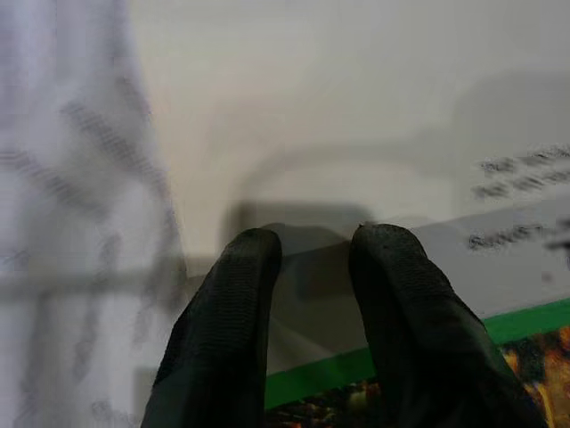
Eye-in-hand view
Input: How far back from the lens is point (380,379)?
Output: 3 in
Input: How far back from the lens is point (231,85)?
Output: 4 in
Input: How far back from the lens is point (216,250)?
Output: 4 in
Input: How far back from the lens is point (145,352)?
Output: 4 in
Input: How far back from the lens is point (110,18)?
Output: 4 in
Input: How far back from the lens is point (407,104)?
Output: 4 in
